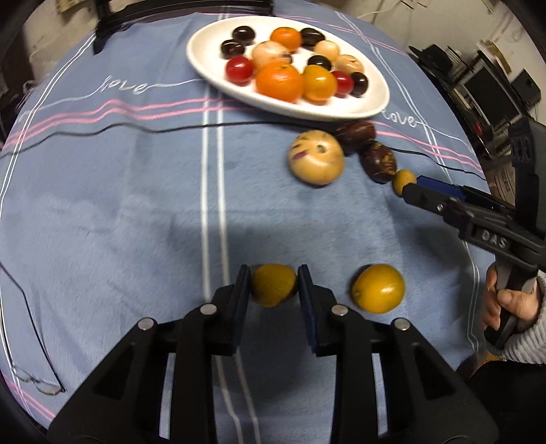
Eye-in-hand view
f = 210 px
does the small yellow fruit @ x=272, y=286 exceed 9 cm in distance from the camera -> Yes
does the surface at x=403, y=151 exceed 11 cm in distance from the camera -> Yes
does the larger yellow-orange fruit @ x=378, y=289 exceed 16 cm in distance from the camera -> No
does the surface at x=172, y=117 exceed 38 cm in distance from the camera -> No
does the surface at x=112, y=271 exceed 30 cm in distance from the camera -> No
